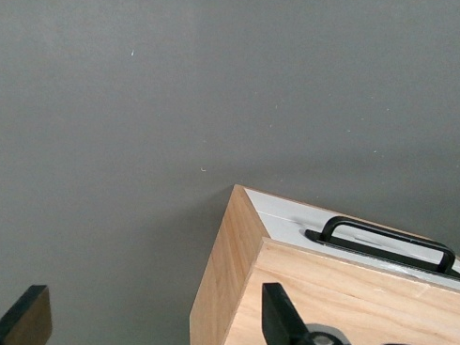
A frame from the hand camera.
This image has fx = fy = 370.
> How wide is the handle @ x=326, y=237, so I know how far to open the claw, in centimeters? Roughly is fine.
4cm
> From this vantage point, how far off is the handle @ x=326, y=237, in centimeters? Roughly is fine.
42cm
